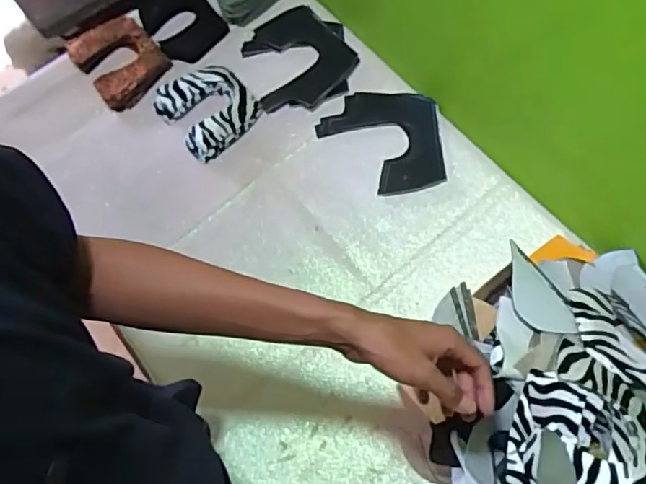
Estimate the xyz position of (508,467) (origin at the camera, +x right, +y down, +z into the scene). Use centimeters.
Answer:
(20.0, 24.3, 61.4)

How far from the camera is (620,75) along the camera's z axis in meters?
0.604

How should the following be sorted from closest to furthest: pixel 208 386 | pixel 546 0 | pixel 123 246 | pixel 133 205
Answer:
pixel 123 246, pixel 546 0, pixel 208 386, pixel 133 205

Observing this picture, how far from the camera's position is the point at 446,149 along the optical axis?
0.891 meters

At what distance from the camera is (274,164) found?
902 mm

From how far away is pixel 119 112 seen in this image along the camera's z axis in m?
0.940

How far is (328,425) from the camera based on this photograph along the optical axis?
2.471 ft

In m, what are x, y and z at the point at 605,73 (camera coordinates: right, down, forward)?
(0.312, -0.187, 0.620)

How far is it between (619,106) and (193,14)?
729 millimetres

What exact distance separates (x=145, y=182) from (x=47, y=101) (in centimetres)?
23.2

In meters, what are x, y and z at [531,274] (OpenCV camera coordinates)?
(0.256, 0.040, 0.695)

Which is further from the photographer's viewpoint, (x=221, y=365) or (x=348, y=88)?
(x=348, y=88)

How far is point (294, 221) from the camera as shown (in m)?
0.861

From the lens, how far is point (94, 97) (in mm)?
945

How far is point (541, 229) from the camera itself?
83.7 cm

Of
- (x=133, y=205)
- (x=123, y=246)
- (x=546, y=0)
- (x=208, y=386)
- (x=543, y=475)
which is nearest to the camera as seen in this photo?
(x=123, y=246)

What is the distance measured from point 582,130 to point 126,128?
0.684 m

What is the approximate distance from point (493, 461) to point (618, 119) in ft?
1.332

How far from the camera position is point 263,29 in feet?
3.219

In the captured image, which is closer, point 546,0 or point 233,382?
point 546,0

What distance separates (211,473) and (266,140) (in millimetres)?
561

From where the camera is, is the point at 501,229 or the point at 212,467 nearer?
the point at 212,467

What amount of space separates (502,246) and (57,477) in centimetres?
68.5
